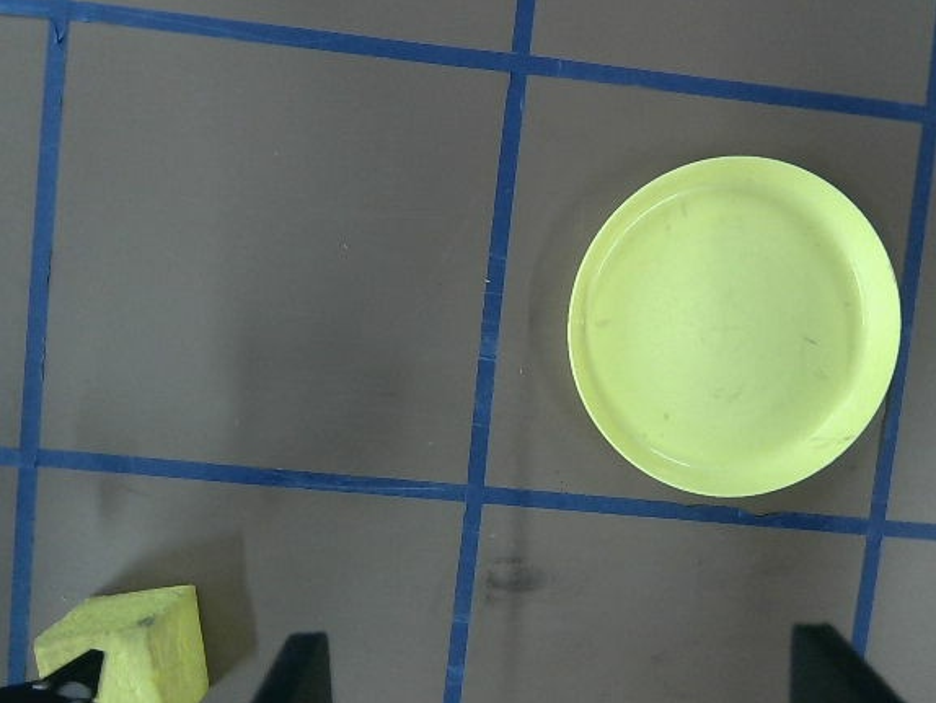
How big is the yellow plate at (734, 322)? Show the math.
Real span ≈ 18.4 cm
Edges: (733, 157), (733, 495)
Span in pixels = 495 − 157 = 338 px
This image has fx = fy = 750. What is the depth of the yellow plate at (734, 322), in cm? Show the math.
Depth = focal length × real span ÷ span in pixels = 750 × 18.4 ÷ 338 = 40.8 cm
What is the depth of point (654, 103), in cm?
41.1
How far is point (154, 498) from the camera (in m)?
0.41
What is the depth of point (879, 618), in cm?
44.5
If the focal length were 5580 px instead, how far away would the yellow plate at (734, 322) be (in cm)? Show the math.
Depth = focal length × real span ÷ span in pixels = 5580 × 18.4 ÷ 338 = 303.8 cm
